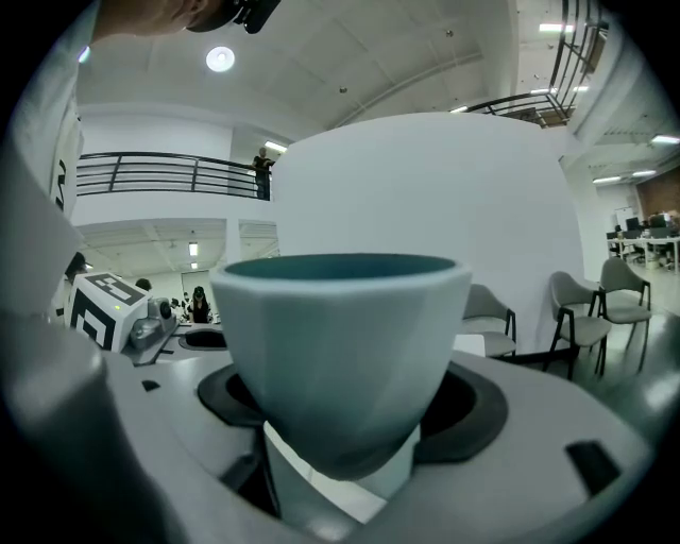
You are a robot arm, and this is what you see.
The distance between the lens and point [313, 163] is 2.170 meters.
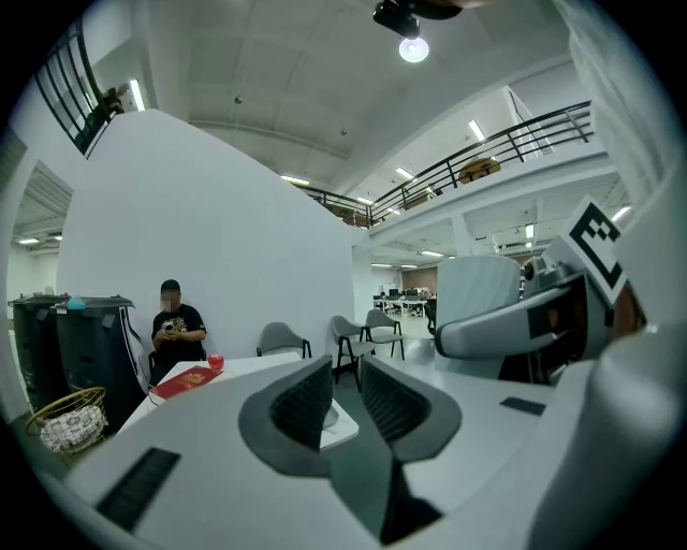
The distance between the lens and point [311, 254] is 1.908 meters.
